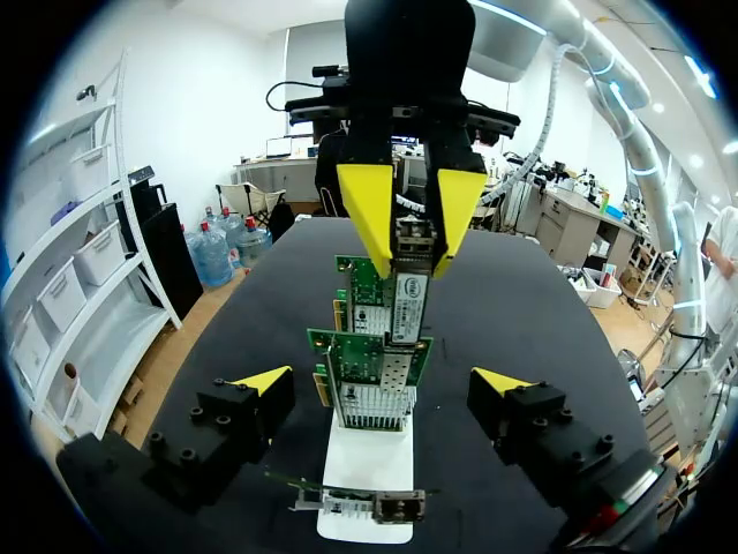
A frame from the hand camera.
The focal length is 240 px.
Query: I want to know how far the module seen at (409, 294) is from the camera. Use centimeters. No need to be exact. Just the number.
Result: 10
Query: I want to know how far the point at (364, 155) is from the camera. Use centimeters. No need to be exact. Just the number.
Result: 11
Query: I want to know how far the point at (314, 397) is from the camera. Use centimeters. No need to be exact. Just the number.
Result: 24
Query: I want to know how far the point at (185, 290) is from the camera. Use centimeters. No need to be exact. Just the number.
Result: 126
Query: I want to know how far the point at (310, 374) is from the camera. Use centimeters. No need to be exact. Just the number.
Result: 26
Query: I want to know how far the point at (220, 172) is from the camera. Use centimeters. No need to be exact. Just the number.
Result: 188
